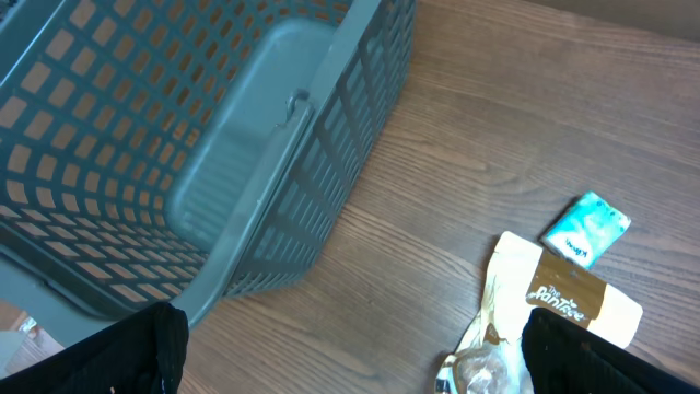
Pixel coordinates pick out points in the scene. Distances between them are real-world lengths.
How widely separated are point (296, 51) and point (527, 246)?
0.405m

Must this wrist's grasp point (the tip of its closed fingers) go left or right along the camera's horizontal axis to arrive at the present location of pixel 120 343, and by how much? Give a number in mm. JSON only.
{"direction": "left", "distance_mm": 47}

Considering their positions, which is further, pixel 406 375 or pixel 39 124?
pixel 406 375

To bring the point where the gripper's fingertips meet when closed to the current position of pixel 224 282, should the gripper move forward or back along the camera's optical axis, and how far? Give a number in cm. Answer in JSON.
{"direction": "forward", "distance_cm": 8.4}

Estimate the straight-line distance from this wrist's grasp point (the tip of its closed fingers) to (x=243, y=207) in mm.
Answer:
112

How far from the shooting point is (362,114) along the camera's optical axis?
0.328m

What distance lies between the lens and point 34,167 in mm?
330

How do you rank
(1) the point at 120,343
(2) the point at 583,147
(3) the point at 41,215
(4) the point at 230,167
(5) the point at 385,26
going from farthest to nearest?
(4) the point at 230,167
(2) the point at 583,147
(3) the point at 41,215
(5) the point at 385,26
(1) the point at 120,343

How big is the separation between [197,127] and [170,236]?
15.2 centimetres

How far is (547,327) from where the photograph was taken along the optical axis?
0.277ft

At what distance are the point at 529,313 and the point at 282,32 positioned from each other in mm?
496

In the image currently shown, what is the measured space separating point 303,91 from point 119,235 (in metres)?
0.275

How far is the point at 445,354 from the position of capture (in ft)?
1.306

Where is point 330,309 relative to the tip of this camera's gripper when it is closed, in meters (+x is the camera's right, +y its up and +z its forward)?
(-0.024, -0.103, 0.340)

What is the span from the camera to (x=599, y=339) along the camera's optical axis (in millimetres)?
73

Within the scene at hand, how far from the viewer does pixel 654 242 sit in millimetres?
389

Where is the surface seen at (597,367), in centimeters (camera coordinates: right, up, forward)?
(4.8, -3.3, 6.8)

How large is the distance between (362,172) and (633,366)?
0.419m

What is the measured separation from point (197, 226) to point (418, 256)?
29.3 centimetres

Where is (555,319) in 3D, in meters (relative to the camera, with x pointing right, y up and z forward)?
(0.048, -0.029, 0.084)

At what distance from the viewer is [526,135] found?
1.470ft

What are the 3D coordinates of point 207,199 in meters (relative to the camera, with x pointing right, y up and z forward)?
(-0.196, -0.003, 0.484)

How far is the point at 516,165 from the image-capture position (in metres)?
0.440

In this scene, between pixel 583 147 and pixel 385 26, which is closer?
pixel 385 26

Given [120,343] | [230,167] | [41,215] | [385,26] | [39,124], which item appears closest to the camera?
[120,343]

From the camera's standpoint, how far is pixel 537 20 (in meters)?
0.491

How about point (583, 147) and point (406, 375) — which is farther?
point (583, 147)
